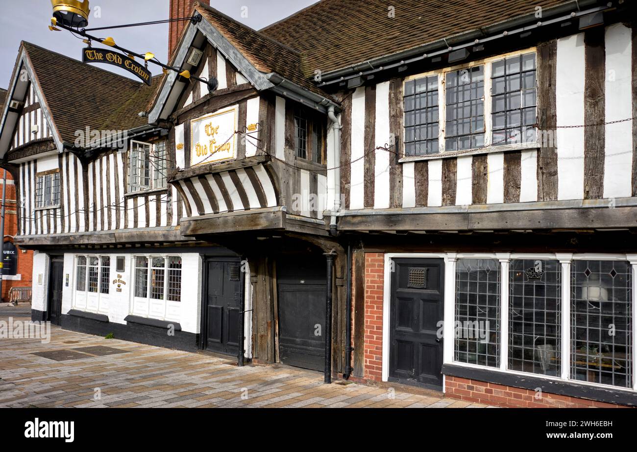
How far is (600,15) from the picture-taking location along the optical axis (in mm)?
6152

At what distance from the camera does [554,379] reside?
6.64 m

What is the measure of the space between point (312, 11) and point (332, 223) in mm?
7017

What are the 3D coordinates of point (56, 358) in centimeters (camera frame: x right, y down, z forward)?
(-602, 306, 1114)

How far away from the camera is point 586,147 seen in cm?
631

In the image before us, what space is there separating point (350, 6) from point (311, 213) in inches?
232

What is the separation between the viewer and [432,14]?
8.53 metres

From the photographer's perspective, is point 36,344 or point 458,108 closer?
point 458,108

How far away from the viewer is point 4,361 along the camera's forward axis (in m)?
10.6

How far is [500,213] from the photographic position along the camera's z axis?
6762mm

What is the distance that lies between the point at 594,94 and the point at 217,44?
19.8 ft

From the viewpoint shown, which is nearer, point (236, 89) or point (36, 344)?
point (236, 89)

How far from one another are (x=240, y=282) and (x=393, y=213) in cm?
430

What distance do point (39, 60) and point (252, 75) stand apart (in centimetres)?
1261

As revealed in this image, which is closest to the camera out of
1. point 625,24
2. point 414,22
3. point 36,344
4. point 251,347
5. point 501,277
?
point 625,24

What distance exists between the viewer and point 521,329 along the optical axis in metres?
7.01

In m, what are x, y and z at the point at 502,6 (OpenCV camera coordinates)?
(2.78, -3.32, 7.31)

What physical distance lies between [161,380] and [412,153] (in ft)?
19.8

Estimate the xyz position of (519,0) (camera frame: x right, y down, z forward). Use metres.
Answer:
(2.98, -3.35, 7.20)

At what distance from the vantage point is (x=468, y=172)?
7.20 meters

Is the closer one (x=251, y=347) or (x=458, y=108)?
(x=458, y=108)

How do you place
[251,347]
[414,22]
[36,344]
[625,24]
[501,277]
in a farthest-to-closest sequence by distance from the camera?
[36,344], [251,347], [414,22], [501,277], [625,24]

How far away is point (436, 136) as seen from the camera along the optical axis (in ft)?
25.3
